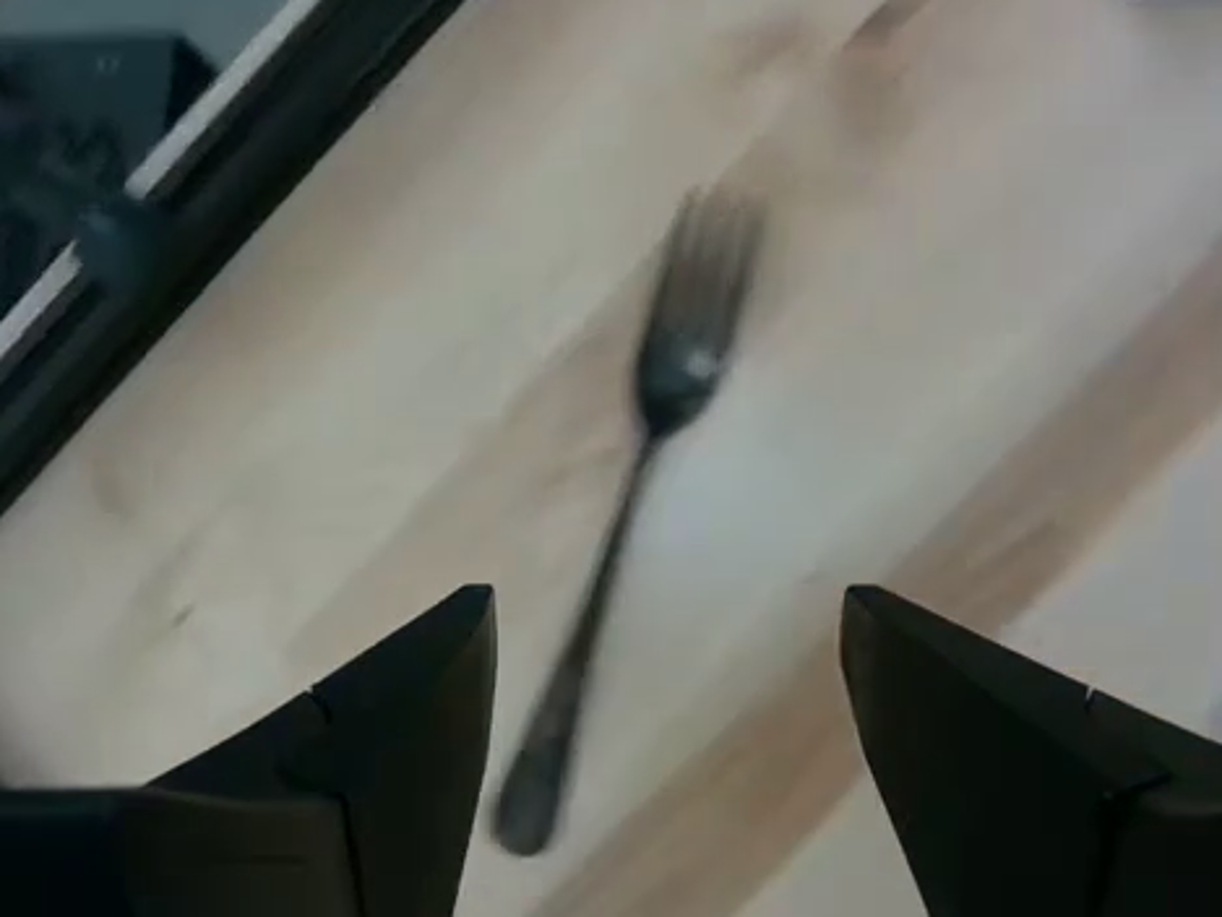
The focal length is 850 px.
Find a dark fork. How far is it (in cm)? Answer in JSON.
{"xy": [715, 238], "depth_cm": 22.5}
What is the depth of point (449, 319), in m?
0.236
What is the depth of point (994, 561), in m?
0.204
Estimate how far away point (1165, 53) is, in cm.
21.0
